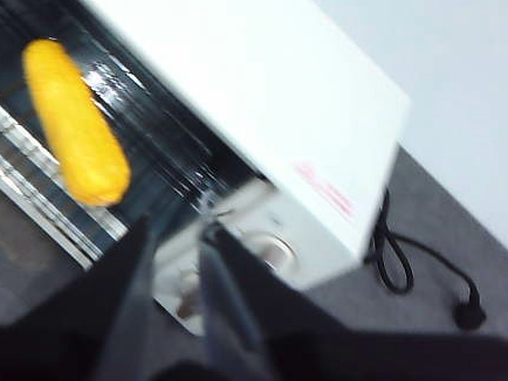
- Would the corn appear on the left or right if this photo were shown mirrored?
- right
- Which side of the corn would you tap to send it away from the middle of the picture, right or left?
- right
